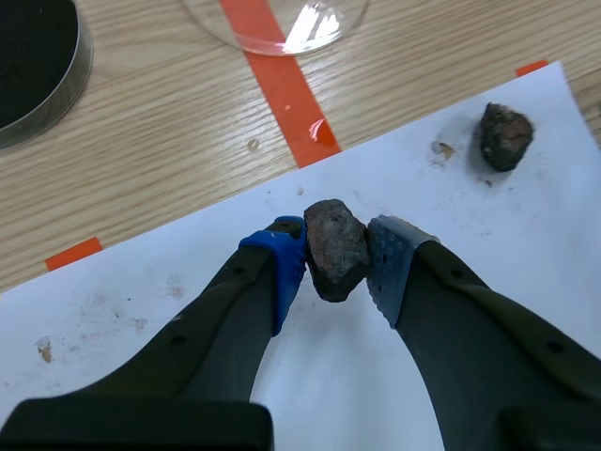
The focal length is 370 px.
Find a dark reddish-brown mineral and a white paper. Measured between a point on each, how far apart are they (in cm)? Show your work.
Dark reddish-brown mineral: at (335, 247), depth ≈ 12.9 cm
White paper: at (189, 283), depth ≈ 13.9 cm
Gap across the image ≈ 5.6 cm
Depth gap = 13.9 - 12.9 = 1.0 cm
Distance = sqrt(gap across the image^2 + depth gap^2) = sqrt(5.6^2 + 1.0^2) = 5.7 cm
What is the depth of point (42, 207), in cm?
13.8
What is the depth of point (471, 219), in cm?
15.8
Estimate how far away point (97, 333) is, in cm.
13.2
